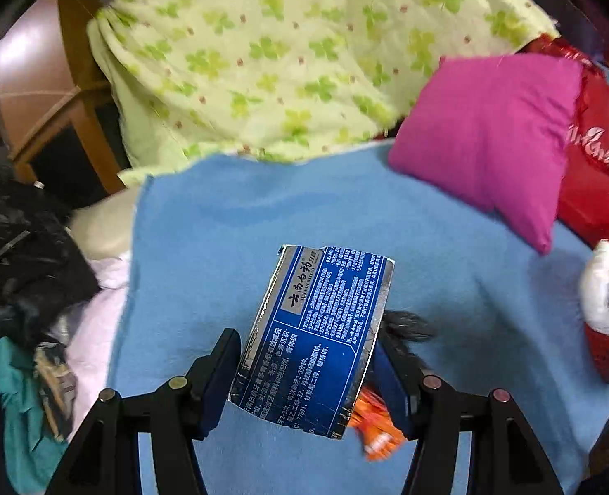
**Question:** Can the camera see the flattened blue box right now? Reply YES or NO.
**Answer:** YES

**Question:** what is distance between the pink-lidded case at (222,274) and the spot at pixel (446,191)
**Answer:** I don't see a pink-lidded case.

**Question:** Tell me how far into the scene the blue blanket at (219,241) sits, measured from the camera.
**Answer:** 41.9 cm

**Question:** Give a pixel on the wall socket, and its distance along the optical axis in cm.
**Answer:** This photo doesn't show any wall socket.

**Question:** I need the actual distance from the spot at pixel (426,168) to the spot at pixel (204,441), not the on-screen one.
**Answer:** 53.0 cm

**Question:** Could you estimate how far the spot at pixel (247,165) is from the camera?
**Answer:** 53.6 cm

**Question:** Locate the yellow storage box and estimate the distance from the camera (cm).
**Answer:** I can't spot any yellow storage box.

